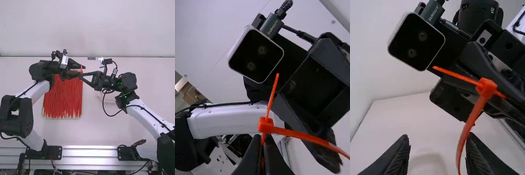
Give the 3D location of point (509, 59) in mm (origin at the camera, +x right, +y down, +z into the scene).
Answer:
(71, -28, 141)

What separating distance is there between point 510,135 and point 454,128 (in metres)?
0.222

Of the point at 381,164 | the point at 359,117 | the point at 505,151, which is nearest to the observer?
the point at 381,164

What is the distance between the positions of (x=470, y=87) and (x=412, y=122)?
653 millimetres

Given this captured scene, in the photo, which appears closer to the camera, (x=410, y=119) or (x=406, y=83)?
(x=410, y=119)

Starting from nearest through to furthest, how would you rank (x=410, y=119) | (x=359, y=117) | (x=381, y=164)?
(x=381, y=164), (x=410, y=119), (x=359, y=117)

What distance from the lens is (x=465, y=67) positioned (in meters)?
0.119

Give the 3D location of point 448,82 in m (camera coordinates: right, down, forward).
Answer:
(0.010, -0.005, 0.125)

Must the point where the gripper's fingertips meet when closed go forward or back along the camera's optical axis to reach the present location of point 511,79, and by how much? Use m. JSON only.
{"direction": "forward", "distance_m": 0.029}

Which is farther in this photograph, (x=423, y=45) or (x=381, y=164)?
(x=423, y=45)

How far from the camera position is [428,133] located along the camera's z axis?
2.061 ft

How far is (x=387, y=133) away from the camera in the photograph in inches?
26.01

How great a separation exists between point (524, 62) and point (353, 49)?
0.929m

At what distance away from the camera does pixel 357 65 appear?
34.67 inches

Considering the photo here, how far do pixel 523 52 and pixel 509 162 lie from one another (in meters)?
0.444

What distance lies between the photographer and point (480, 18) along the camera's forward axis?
202 mm

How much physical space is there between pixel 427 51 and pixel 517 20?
26.6cm

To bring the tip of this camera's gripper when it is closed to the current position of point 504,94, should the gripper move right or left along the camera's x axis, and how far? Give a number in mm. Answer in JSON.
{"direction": "right", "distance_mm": 36}

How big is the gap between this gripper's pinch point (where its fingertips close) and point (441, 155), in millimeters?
415

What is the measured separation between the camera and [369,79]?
3.033 ft

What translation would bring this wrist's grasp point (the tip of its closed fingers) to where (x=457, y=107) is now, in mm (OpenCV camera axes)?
(22, -14, 61)

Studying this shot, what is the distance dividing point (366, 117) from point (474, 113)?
0.857m

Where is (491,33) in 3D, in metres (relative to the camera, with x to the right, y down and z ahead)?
(0.054, -0.053, 0.142)

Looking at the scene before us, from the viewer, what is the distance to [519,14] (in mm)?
310

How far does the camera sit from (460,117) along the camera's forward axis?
16.0 centimetres

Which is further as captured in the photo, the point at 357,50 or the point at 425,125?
the point at 357,50

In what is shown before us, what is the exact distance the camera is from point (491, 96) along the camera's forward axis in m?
0.077
